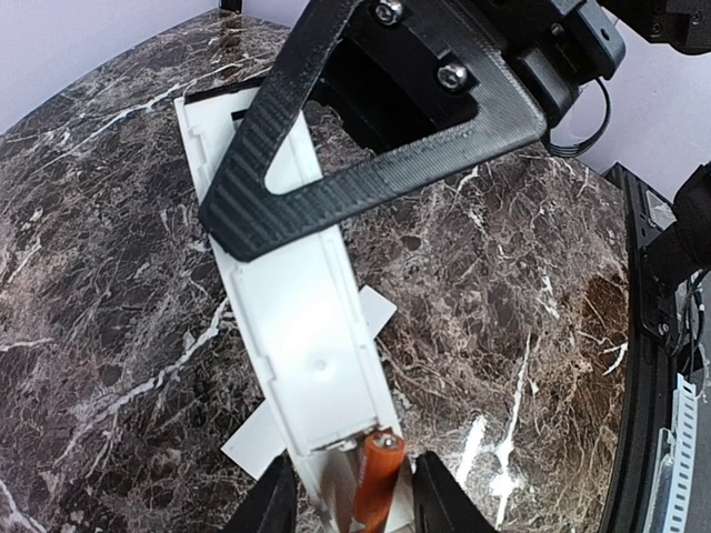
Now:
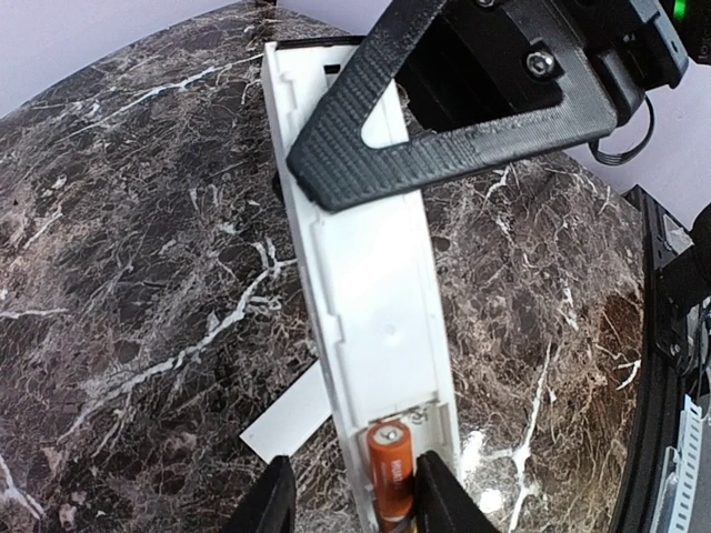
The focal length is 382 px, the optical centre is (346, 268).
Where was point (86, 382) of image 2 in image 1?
[75, 407]
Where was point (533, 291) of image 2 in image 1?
[510, 282]
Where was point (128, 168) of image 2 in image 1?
[100, 194]
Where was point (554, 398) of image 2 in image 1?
[537, 389]
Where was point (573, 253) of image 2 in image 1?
[551, 240]
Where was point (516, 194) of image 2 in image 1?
[488, 185]
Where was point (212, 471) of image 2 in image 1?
[198, 483]
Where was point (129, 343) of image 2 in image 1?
[112, 367]
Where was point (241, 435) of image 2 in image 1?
[222, 448]
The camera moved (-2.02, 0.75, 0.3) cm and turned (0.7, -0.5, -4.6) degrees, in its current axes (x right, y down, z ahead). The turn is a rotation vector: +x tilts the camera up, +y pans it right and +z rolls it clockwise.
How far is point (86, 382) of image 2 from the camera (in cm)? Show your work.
Same point in image 1: (75, 407)
Lens distortion: too large to triangulate
Depth ≈ 18.9 cm
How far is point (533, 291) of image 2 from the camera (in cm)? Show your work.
Same point in image 1: (510, 282)
Lens distortion: too large to triangulate
Depth ≈ 30.4 cm
